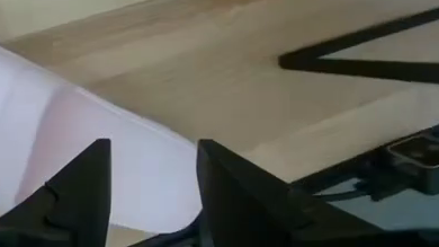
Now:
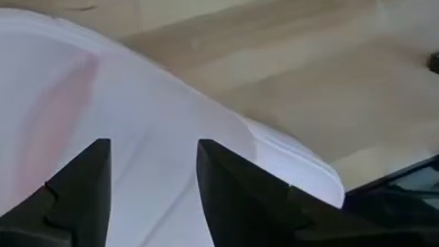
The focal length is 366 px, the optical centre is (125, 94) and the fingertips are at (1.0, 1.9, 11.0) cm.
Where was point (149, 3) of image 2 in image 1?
[13, 19]
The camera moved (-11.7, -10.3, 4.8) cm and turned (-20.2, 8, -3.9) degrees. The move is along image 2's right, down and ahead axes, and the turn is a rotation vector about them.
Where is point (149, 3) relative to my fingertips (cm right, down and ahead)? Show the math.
Same point in image 1: (13, 19)
Lens distortion: small
Without the rotation = (13, 19) rotated by (20.2, -8, 3.9) degrees = (-58, -155)
Disparity in x = -58 - 149 = -207 px
Pixels from centre = -58 - 125 = -183 px
Depth = (focal length * move right - pixels from centre * move ahead) / disparity = (366 * (-11.7) - (-183) * 4.8) / (-207) = (-4282.2 - (-878.4)) / (-207) = -3403.8 / (-207) = 16.4 cm
Right of the camera = (x - centre x) * depth / focal length = (149 - 125) * 16.4 / 366 = 1.1 cm
Down from the camera = (y - centre y) * depth / focal length = (3 - 94) * 16.4 / 366 = -4.1 cm
Offset = (right, down, depth) - fingertips = (1.1, -4.1, 16.4) - (1.0, 1.9, 11.0) = (0.1, -6.0, 5.4) cm
Between the fingers? no
